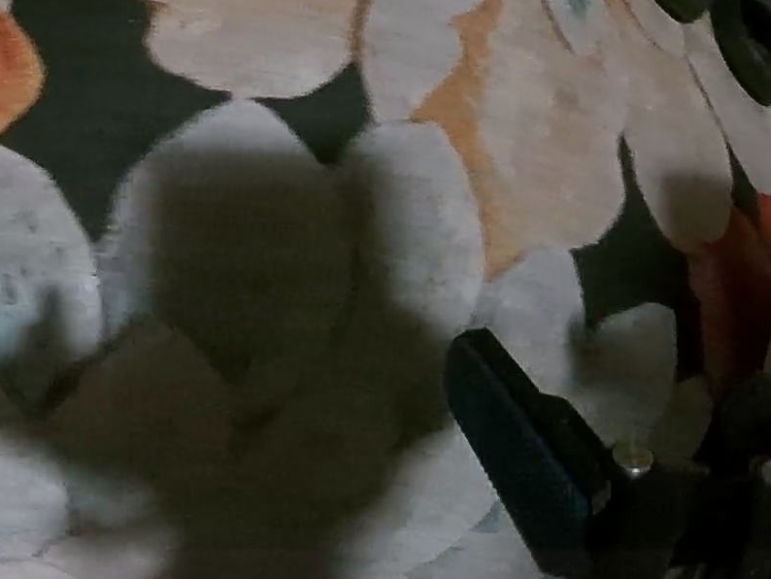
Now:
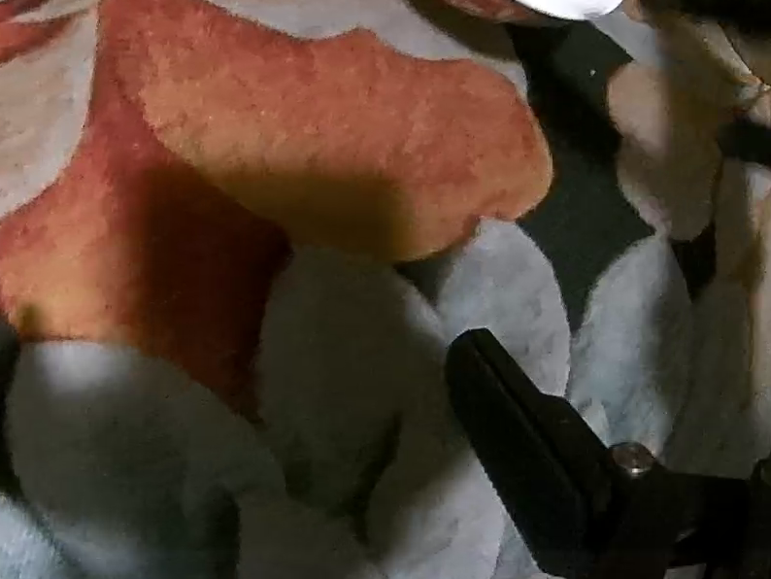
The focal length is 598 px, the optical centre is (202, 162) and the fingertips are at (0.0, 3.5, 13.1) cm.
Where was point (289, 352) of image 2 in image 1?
out of view
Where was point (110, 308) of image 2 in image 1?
out of view
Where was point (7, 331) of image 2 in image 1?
out of view
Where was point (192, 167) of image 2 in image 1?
out of view
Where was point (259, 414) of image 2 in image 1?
out of view
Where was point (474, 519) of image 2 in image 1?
[15, 461]
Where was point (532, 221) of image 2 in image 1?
[21, 131]
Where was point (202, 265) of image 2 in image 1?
out of view
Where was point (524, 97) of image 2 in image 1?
[6, 10]
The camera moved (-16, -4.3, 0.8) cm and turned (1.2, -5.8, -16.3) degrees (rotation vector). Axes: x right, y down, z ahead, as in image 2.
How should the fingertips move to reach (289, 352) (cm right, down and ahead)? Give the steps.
Match in image 1: out of view, so can't triangulate
Depth by eye ≈ 17.0 cm
Right of the camera ≈ 2.6 cm
Down from the camera ≈ 5.6 cm
Offset = (right, down, depth) - fingertips = (2.6, 5.6, 17.0) - (0.0, 3.5, 13.1) = (2.6, 2.1, 3.9) cm
Is that point where the fingertips would close? no
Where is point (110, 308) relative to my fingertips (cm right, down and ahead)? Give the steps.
Match in image 1: out of view, so can't triangulate
Depth by eye ≈ 16.7 cm
Right of the camera ≈ -2.7 cm
Down from the camera ≈ 4.2 cm
Offset = (right, down, depth) - fingertips = (-2.7, 4.2, 16.7) - (0.0, 3.5, 13.1) = (-2.7, 0.7, 3.6) cm
Is that point where the fingertips would close? no
